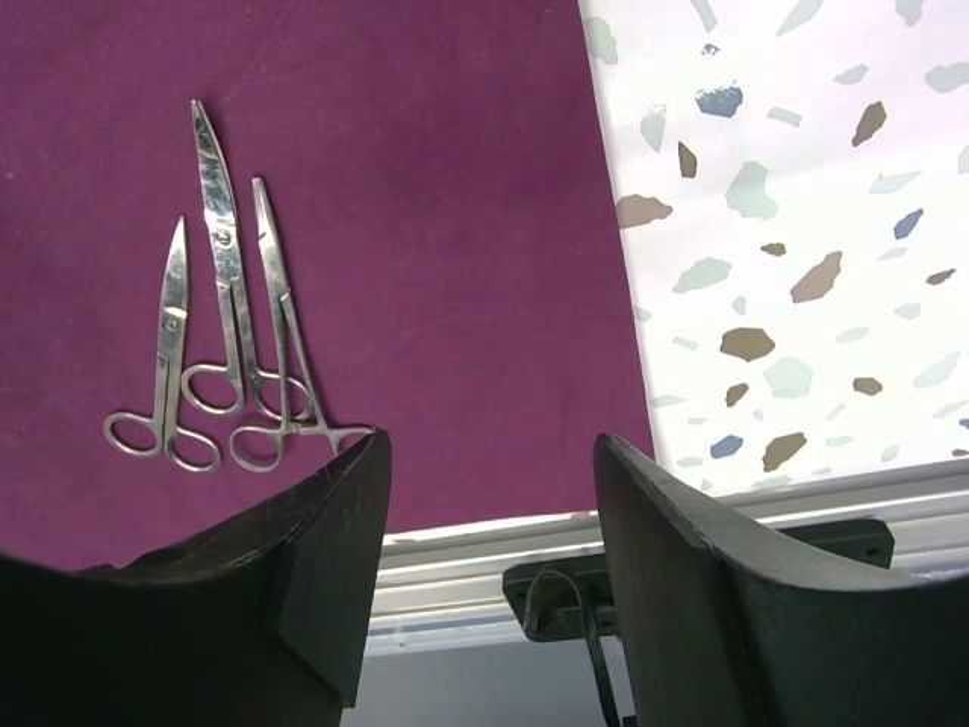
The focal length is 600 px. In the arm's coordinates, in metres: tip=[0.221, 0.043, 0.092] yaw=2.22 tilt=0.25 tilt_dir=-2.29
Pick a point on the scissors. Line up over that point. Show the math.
Scissors: at (162, 424)
Going straight down, the gripper lands at: (504, 281)
Error right in the image ≈ -0.155 m
Error up in the image ≈ -0.077 m
Image right, in the arm's axes = (cos(yaw), sin(yaw)) = (cos(2.22), sin(2.22)) = (-0.605, 0.797)
Image up, in the arm's axes = (-sin(yaw), cos(yaw)) = (-0.797, -0.605)
Move = error right · image right + error up · image up = -0.155 · (-0.605, 0.797) + (-0.077) · (-0.797, -0.605) = (0.155, -0.077) m
Target = tip + move = (0.221, 0.043) + (0.155, -0.077) = (0.376, -0.034) m
Distance to move = √(0.155² + (-0.077)²) = 0.173 m
Lined up to begin with (within 0.02 m)? 0.173 ≥ 0.02, so no
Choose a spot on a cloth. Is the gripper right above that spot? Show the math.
Cloth: at (421, 140)
Going straight down, the gripper lands at: (504, 281)
Error right in the image ≈ -0.026 m
Error up in the image ≈ 0.051 m
Image right, in the arm's axes = (cos(yaw), sin(yaw)) = (cos(2.22), sin(2.22)) = (-0.605, 0.797)
Image up, in the arm's axes = (-sin(yaw), cos(yaw)) = (-0.797, -0.605)
Move = error right · image right + error up · image up = -0.026 · (-0.605, 0.797) + 0.051 · (-0.797, -0.605) = (-0.025, -0.052) m
Target = tip + move = (0.221, 0.043) + (-0.025, -0.052) = (0.196, -0.009) m
Distance to move = √((-0.025)² + (-0.052)²) = 0.058 m
Lined up (within 0.02 m)? 0.058 ≥ 0.02, so no
